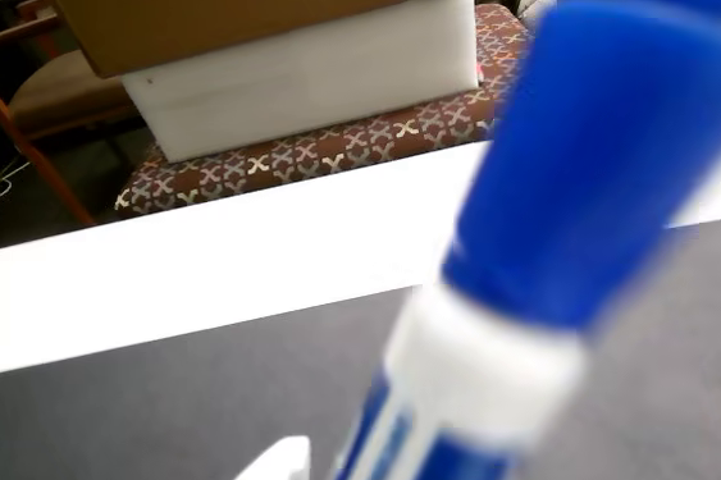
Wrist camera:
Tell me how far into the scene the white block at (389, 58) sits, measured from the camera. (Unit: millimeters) roughly 500 mm
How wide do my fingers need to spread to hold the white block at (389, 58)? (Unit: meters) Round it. roughly 0.11 m
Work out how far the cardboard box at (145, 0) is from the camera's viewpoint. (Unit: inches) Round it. roughly 17 in
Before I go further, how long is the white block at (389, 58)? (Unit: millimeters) roughly 392 mm
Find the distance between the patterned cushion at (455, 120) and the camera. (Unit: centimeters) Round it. roughly 50 cm
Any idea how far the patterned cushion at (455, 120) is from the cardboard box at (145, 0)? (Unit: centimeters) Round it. roughly 34 cm
